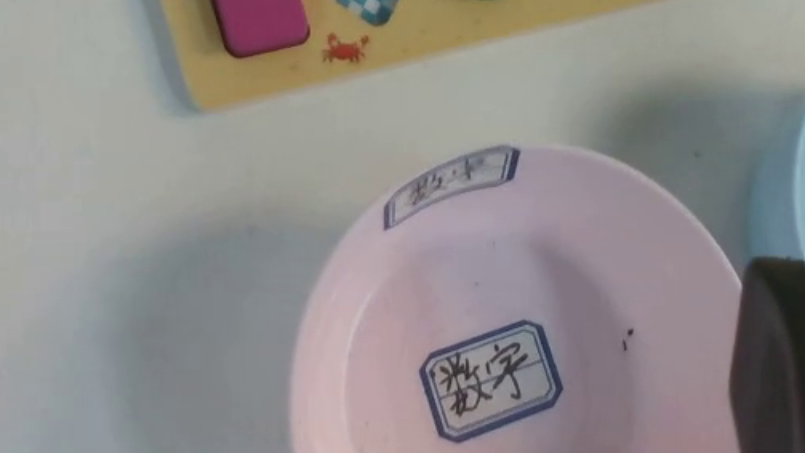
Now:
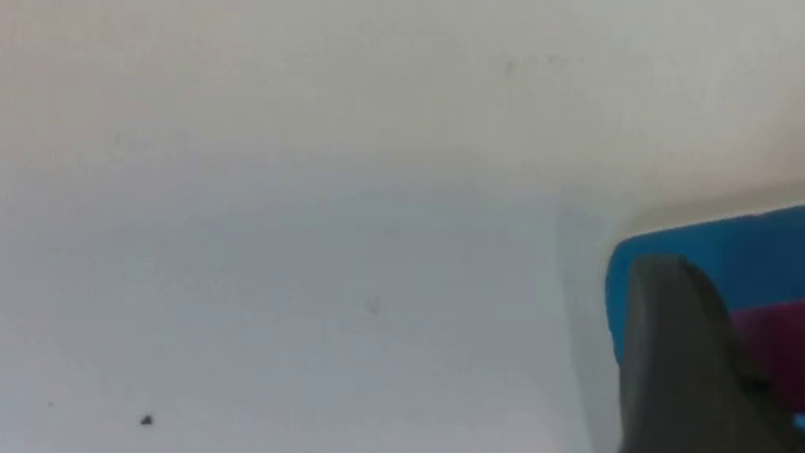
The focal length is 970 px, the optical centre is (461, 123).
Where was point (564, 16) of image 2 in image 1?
out of view
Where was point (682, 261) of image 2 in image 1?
on the gripper
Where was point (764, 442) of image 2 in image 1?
on the gripper
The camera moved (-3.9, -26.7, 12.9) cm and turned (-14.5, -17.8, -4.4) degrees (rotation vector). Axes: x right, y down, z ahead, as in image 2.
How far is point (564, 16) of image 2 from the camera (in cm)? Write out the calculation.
Same point in image 1: out of view, so can't triangulate
Depth by eye ~ 15.1 cm
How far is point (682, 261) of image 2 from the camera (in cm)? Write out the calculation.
Same point in image 1: it moves with the camera, so can't triangulate
Depth by eye ~ 11.2 cm
